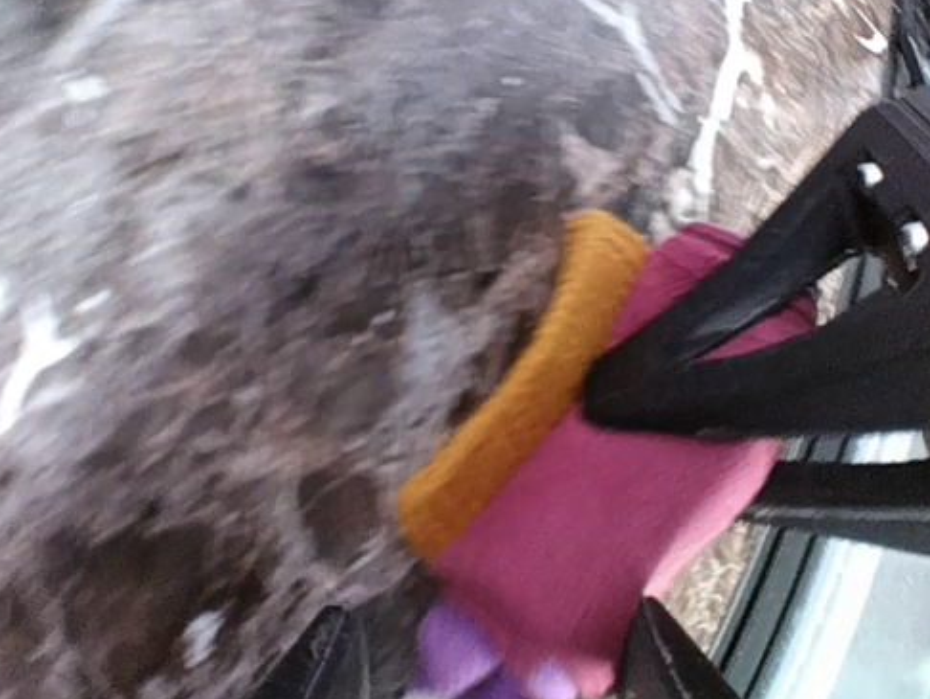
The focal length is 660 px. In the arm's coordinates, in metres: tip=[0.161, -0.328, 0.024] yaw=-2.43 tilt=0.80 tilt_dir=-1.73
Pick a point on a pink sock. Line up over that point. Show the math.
Pink sock: pixel (590, 531)
Where the gripper would land: (487, 627)
Gap right in the picture ≈ 0.016 m
Gap up in the picture ≈ 0.014 m
Picture right, in the arm's axes = (cos(yaw), sin(yaw)) = (cos(-2.43), sin(-2.43)) = (-0.757, -0.653)
Picture up, in the arm's axes = (-sin(yaw), cos(yaw)) = (0.653, -0.757)
Move = gap right × picture right + gap up × picture up = 0.016 × (-0.757, -0.653) + 0.014 × (0.653, -0.757) = (-0.003, -0.021) m
New position = tip + move = (0.161, -0.328) + (-0.003, -0.021) = (0.158, -0.349) m
Distance to move = √((-0.003)² + (-0.021)²) = 0.021 m
Lined up before moving (within 0.02 m)? 0.021 ≥ 0.02, so no
